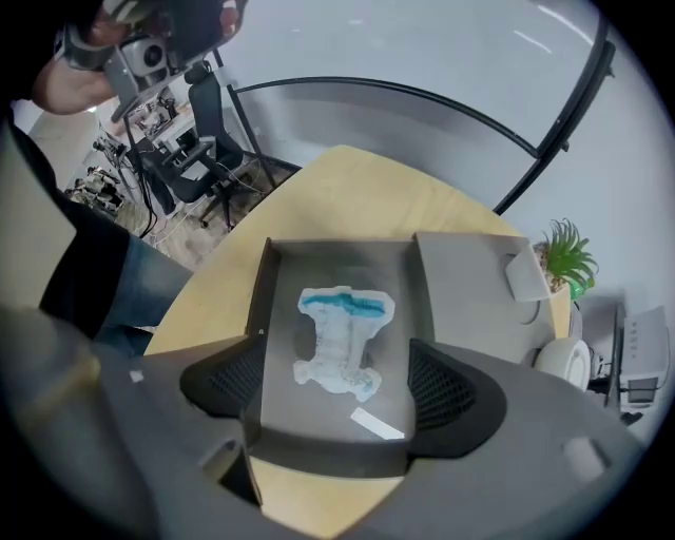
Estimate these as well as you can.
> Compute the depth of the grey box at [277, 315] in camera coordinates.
6.7 inches
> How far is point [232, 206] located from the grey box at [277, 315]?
64.7 inches
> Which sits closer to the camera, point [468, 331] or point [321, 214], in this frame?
point [468, 331]
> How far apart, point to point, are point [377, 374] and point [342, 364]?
1.4 inches
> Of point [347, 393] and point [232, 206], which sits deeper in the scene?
point [232, 206]
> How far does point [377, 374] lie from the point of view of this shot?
4.9 inches
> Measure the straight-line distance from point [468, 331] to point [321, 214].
9.0 inches
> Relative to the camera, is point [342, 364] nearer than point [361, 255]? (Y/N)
Y
